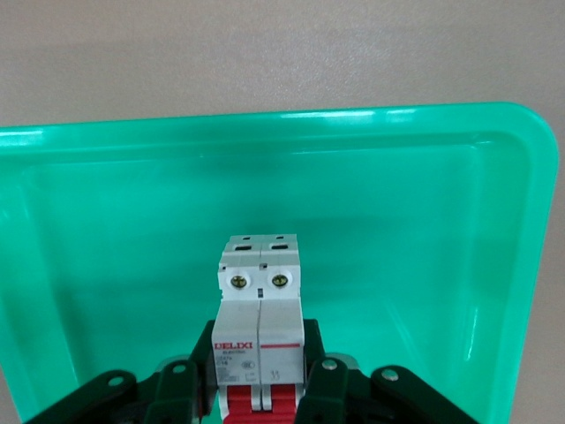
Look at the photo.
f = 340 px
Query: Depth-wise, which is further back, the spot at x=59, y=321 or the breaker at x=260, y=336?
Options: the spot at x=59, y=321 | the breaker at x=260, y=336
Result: the spot at x=59, y=321
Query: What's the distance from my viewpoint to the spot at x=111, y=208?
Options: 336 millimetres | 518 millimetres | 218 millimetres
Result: 218 millimetres
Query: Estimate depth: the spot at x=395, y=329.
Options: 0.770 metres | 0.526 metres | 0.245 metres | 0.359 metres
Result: 0.245 metres
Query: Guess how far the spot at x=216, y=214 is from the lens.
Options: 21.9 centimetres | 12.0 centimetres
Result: 21.9 centimetres
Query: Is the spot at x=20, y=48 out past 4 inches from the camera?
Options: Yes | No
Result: Yes
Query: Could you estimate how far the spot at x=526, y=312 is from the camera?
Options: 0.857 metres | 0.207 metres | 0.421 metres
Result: 0.207 metres
